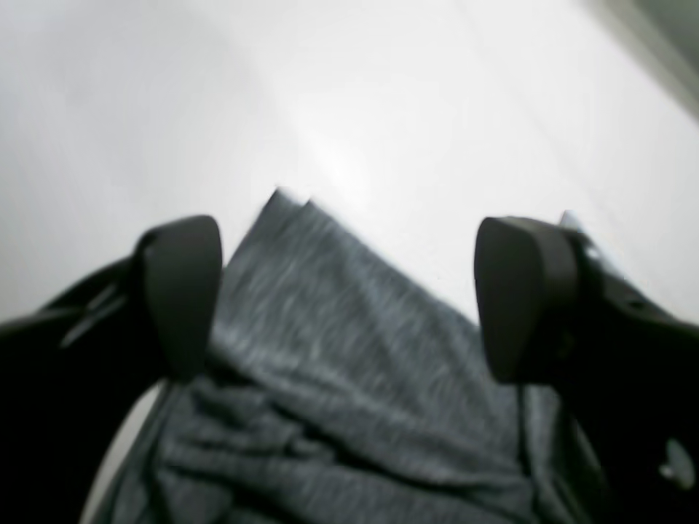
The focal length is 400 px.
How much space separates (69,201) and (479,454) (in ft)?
0.797

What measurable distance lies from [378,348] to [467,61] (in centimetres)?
26.7

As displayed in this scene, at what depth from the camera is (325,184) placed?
0.786 feet

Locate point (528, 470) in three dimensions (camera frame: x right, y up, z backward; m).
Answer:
(0.105, -0.123, -0.230)

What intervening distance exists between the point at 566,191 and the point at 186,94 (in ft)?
1.028

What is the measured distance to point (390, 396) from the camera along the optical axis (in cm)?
21.4

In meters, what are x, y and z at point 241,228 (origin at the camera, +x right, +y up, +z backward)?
(-0.057, 0.018, -0.209)

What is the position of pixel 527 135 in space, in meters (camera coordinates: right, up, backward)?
(0.157, 0.112, -0.349)

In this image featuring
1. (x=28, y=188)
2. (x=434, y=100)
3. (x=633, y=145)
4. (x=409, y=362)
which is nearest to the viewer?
(x=28, y=188)

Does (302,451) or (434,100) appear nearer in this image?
(302,451)

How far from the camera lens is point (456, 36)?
0.345m

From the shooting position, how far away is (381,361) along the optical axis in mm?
217

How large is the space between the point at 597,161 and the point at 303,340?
35.7 centimetres

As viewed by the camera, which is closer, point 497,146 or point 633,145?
point 497,146

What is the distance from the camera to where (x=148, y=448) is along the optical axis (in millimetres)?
160

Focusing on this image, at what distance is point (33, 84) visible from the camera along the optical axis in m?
0.188

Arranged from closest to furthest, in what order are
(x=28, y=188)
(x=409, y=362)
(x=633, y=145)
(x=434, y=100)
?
(x=28, y=188) < (x=409, y=362) < (x=434, y=100) < (x=633, y=145)

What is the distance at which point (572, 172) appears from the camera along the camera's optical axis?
364mm

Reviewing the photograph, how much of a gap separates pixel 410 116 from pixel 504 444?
0.227 m

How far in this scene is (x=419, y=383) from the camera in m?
0.224

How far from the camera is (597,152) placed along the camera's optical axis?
1.295 feet

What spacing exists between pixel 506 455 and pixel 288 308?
0.154 meters

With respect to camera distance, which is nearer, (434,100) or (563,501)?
(563,501)
